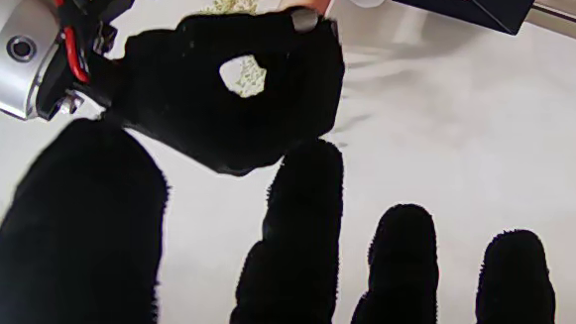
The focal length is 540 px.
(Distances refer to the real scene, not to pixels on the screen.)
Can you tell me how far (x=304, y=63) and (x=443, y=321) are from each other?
415 mm

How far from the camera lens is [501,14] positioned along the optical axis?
320 millimetres

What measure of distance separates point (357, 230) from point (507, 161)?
0.677 ft

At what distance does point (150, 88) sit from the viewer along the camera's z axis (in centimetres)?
29.8

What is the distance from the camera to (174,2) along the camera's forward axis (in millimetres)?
937

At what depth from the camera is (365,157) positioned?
2.265 ft

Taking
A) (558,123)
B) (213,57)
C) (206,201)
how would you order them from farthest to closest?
(206,201) → (558,123) → (213,57)

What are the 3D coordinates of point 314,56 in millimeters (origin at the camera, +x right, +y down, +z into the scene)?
(16, -57, 295)

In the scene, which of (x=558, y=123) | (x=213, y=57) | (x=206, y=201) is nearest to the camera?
(x=213, y=57)

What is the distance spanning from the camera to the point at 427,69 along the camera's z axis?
646 millimetres

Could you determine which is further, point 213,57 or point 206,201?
point 206,201

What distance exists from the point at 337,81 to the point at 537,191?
0.356 metres

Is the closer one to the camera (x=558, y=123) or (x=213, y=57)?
(x=213, y=57)

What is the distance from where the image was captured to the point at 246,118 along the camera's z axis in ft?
1.006

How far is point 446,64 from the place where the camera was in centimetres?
63.2

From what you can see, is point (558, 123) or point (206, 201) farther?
point (206, 201)

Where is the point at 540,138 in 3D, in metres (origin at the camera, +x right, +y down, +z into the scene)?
(0.275, -0.026, 0.561)

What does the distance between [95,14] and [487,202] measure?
17.78 inches

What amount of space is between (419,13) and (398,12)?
0.099 feet

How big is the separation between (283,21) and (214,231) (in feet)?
1.896

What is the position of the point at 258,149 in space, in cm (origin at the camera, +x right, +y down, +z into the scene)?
(-1.5, -0.7, 30.8)

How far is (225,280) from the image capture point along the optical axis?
0.801 meters

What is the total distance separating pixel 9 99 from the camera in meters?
0.295
